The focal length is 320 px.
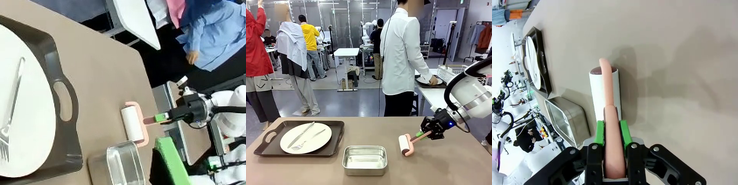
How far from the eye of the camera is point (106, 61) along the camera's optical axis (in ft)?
3.111

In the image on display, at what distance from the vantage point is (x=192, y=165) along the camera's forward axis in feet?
7.068

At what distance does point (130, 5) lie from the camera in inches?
60.27

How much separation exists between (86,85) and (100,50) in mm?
191

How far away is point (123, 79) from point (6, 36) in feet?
1.818

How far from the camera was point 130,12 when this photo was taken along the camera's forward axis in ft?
4.828

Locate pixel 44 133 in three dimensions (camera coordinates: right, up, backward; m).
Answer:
(-0.134, -0.073, -0.535)

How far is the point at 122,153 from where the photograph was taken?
2.471ft

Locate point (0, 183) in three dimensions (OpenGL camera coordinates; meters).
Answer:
(-0.171, -0.135, -0.422)

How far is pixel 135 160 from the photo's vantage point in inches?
31.74

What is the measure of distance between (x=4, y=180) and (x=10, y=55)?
213mm

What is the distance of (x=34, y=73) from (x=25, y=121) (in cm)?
10.2

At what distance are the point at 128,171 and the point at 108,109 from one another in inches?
6.91

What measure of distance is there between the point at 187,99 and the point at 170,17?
1.233 meters

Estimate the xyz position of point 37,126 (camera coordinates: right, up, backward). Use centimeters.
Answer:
(-14.4, -6.0, -52.8)

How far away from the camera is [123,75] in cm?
104.1

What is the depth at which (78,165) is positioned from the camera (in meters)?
0.608

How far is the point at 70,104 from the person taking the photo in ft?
2.269
